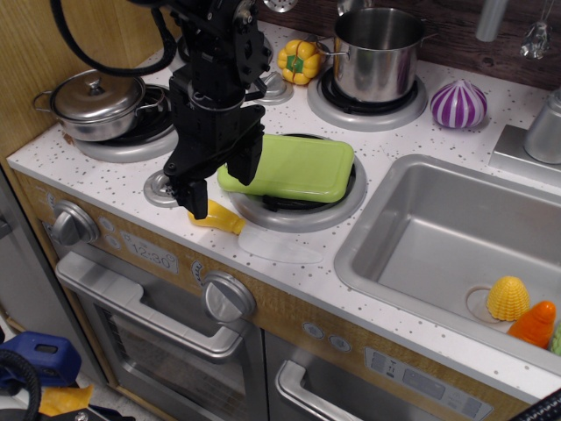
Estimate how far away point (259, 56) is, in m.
0.352
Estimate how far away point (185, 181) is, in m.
0.391
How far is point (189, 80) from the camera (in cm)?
37.5
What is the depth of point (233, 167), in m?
0.463
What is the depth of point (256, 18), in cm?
32.3
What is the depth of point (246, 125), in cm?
41.4
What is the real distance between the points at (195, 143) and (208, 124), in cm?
2.8
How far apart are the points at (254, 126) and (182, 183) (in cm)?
7.9
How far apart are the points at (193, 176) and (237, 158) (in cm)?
6.6
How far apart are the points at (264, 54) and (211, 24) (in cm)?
7.3
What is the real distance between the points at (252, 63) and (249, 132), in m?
0.087
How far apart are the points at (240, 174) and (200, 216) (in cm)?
6.1
